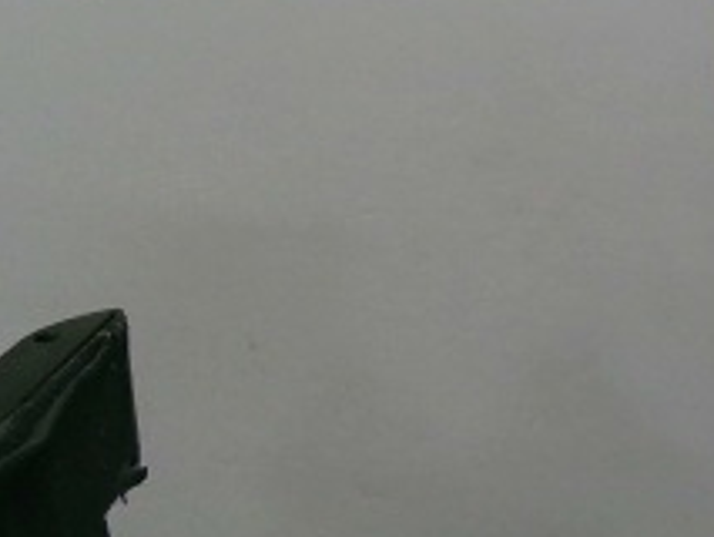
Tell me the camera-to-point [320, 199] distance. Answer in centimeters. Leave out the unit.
17.7
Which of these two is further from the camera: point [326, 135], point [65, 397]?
point [326, 135]
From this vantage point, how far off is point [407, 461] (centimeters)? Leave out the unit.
13.7
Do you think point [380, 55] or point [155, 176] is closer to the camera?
point [155, 176]
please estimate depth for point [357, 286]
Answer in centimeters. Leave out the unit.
16.2
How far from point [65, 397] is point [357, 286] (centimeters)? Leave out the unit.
9.2
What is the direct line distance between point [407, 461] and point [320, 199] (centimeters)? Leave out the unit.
6.9
